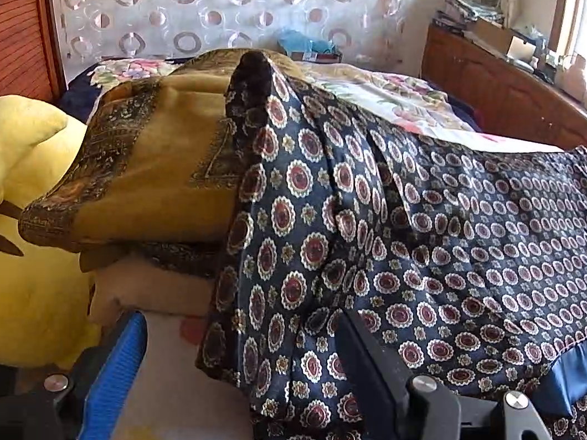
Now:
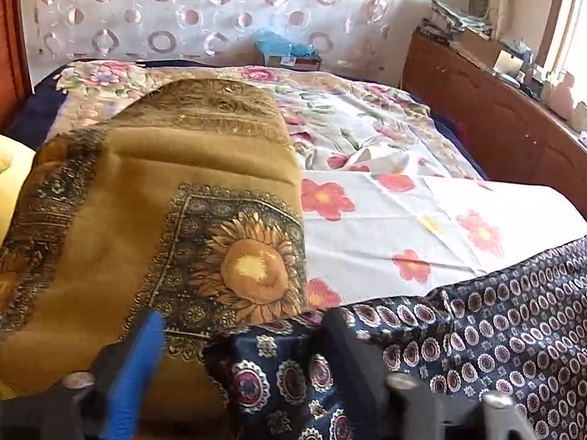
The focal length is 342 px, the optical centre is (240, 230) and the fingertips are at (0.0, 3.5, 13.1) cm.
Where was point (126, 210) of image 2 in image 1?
[183, 122]
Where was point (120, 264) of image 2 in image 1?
[180, 153]
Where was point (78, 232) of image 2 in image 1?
[145, 138]
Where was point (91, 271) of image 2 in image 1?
[156, 160]
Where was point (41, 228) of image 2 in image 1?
[112, 140]
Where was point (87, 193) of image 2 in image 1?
[150, 115]
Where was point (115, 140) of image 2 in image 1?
[172, 80]
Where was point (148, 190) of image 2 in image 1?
[200, 109]
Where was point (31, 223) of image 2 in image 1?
[103, 139]
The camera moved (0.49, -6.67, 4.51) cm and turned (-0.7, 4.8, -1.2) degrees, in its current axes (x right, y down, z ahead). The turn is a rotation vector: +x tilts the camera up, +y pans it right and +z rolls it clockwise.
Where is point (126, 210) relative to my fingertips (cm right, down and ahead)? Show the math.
Match in image 1: (183, 122)
Lens distortion: small
With the camera's turn undone = (183, 122) rotated by (0.7, -4.8, 1.2) degrees = (155, 114)
Shift in y = 114 - 210 = -96 px
Pixels from centre = 114 - 230 = -116 px
Depth = (focal length · move down - pixels from centre · move ahead) / shift = (342 · (-6.67) - (-116) · 4.51) / (-96) = (-2281.14 - (-523.16)) / (-96) = -1757.98 / (-96) = 18.3 cm
Right of the camera ≈ -6.3 cm
Down from the camera ≈ -1.1 cm
From the fingertips = (right, down, depth) - fingertips = (-6.3, -1.1, 18.3) - (0.0, 3.5, 13.1) = (-6.3, -4.6, 5.2) cm
Is that point where the fingertips would close? no
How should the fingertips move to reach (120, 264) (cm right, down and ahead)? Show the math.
Match in image 1: (180, 153)
Lens distortion: small
With the camera's turn undone = (180, 153) rotated by (0.7, -4.8, 1.2) degrees = (151, 146)
Shift in y = 146 - 264 = -118 px
Pixels from centre = 146 - 230 = -84 px
Depth = (focal length · move down - pixels from centre · move ahead) / shift = (342 · (-6.67) - (-84) · 4.51) / (-118) = (-2281.14 - (-378.84)) / (-118) = -1902.3 / (-118) = 16.1 cm
Right of the camera ≈ -5.9 cm
Down from the camera ≈ 1.7 cm
From the fingertips = (right, down, depth) - fingertips = (-5.9, 1.7, 16.1) - (0.0, 3.5, 13.1) = (-5.9, -1.8, 3.0) cm
Is that point where the fingertips would close? no
